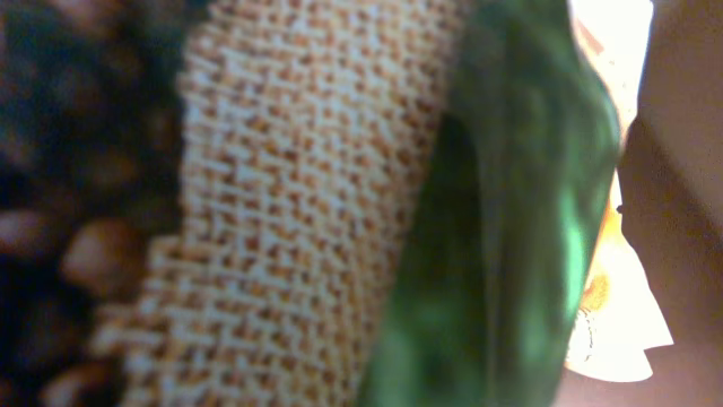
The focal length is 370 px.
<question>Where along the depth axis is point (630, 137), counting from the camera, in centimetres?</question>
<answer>58.8</answer>
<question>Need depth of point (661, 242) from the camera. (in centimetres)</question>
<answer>51.3</answer>
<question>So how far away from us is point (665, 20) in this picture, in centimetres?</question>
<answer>50.7</answer>
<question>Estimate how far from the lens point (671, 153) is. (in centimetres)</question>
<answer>56.0</answer>
